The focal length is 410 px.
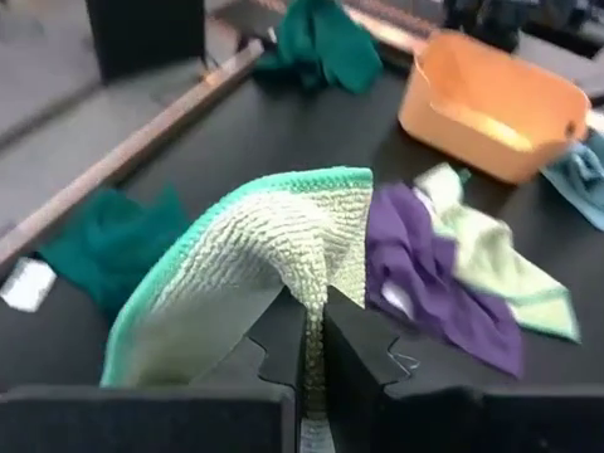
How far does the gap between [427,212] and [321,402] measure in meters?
0.49

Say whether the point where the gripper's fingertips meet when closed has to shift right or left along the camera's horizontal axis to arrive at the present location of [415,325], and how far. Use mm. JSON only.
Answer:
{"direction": "right", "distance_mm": 138}

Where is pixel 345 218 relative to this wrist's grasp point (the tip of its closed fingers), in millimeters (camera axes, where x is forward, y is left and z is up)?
(2, -9, 22)

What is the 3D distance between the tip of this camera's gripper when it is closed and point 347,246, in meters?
0.02

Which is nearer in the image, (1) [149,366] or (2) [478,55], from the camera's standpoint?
(1) [149,366]

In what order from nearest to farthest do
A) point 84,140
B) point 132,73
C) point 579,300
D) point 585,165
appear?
point 579,300 < point 585,165 < point 84,140 < point 132,73

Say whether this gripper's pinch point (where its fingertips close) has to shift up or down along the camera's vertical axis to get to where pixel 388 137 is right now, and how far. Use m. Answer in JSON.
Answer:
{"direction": "up", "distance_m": 0.175}

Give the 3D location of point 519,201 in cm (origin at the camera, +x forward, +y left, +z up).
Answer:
(70.4, -36.0, 4.1)

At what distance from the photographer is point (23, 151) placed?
1.57 m

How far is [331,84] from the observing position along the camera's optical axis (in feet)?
2.58

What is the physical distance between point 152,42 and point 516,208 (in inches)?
72.45

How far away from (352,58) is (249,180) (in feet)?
1.22

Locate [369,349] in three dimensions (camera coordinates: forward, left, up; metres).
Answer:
(0.070, -0.011, -0.021)

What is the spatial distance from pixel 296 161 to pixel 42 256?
1.240ft

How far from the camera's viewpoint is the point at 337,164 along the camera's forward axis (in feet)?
2.17

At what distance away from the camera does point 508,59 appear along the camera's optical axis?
0.73 meters

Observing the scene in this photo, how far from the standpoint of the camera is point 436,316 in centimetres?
49.1

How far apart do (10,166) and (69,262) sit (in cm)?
141.4

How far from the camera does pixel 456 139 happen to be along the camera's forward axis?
694 millimetres

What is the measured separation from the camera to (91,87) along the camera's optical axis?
6.134 feet

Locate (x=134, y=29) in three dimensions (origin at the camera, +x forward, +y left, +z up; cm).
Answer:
(181.3, 77.1, 90.3)

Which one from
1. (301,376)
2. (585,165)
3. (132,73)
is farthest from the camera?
(132,73)

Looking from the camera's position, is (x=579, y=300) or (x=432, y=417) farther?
(x=579, y=300)

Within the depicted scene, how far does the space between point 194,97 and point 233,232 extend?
2.067 ft

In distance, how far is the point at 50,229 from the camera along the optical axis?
0.46 meters

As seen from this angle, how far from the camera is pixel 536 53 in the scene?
0.99 m

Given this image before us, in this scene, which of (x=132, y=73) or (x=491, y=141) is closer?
(x=491, y=141)
